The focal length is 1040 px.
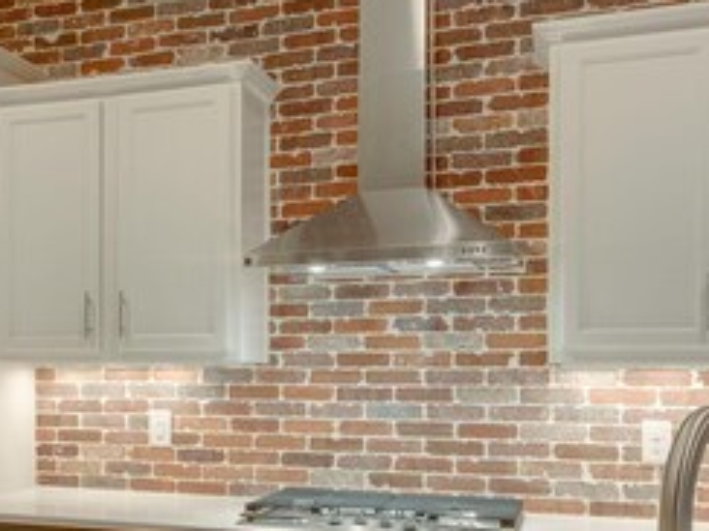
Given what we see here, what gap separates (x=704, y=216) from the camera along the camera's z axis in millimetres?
3199

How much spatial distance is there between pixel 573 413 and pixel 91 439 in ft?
5.86

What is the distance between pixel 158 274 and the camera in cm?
358

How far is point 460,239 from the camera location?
10.4 ft

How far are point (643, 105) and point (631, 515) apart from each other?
4.22ft

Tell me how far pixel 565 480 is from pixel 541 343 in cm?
46

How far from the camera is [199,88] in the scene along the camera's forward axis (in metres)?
3.61

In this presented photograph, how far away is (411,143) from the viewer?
11.8 ft

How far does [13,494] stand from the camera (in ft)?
12.3

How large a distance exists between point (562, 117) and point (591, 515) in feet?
4.20

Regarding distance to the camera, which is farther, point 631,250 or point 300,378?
point 300,378

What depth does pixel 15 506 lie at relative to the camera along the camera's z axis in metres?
3.45

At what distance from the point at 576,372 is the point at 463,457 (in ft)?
1.53

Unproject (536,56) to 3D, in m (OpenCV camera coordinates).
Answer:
(0.57, -0.68, 3.69)

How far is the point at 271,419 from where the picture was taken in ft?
12.5

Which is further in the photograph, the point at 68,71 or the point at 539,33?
the point at 68,71

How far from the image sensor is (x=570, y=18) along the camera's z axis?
3442mm

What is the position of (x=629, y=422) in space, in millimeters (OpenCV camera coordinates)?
(867, 518, 3543)

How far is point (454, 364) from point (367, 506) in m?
0.65

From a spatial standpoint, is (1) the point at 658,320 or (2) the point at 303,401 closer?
(1) the point at 658,320

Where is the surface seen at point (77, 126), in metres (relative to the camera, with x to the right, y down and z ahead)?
(-1.00, -0.50, 3.70)
